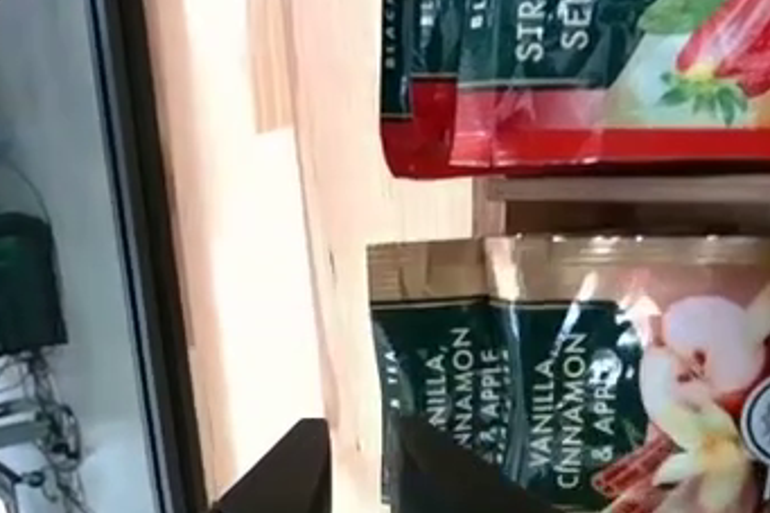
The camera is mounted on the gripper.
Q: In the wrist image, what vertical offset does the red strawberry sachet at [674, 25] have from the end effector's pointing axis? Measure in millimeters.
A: Should be 60mm up.
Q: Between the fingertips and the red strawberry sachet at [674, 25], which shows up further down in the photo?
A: In the photo, the fingertips appear further down.
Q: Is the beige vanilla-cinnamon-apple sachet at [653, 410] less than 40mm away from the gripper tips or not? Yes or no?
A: No.
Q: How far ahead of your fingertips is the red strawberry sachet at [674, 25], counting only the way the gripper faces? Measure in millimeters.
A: 20mm along the approach axis.
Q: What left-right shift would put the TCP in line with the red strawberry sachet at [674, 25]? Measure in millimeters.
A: That's 46mm right.
